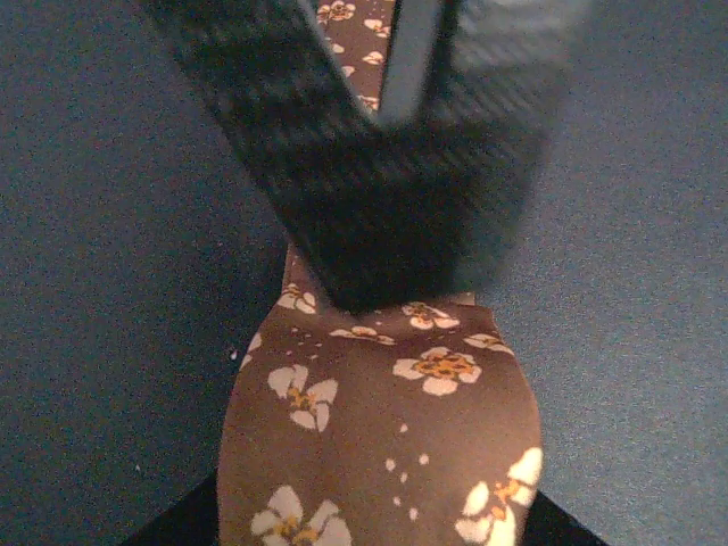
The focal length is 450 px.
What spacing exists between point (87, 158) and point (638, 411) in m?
0.170

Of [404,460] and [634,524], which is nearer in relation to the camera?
[404,460]

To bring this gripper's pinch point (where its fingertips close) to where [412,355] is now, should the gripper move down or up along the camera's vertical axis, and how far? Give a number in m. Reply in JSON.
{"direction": "up", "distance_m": 0.022}

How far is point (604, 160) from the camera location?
0.133 meters

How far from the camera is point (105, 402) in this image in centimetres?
10.6

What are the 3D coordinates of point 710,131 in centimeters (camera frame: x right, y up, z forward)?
(10.7, 4.5, 13.7)

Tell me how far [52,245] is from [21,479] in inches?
2.44

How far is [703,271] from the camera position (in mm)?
116

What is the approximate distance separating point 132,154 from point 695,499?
173 millimetres

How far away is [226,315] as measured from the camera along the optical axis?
11.5cm

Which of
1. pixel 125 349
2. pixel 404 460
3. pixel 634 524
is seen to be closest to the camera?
pixel 404 460

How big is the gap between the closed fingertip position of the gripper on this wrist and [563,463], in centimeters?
4.4

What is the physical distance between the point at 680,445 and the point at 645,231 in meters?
0.056

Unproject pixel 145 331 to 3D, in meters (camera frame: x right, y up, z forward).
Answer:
(-0.056, -0.014, 0.114)

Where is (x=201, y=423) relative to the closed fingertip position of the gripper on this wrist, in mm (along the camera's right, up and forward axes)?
(-38, -1, 7)

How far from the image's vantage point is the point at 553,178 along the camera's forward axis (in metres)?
0.131

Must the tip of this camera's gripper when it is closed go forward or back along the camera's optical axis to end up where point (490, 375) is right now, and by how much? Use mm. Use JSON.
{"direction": "back", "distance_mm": 40}

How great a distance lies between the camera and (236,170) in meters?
0.136

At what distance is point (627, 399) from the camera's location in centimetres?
10.2

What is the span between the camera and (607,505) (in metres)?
0.093

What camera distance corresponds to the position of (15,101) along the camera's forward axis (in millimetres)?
152

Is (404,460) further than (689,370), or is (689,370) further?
(689,370)

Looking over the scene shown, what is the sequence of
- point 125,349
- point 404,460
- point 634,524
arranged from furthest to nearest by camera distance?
point 125,349
point 634,524
point 404,460

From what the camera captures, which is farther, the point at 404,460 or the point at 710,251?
the point at 710,251

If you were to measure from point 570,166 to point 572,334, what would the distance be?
0.053 m

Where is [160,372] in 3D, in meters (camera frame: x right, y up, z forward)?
(-0.050, -0.024, 0.109)

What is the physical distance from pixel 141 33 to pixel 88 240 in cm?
9.1
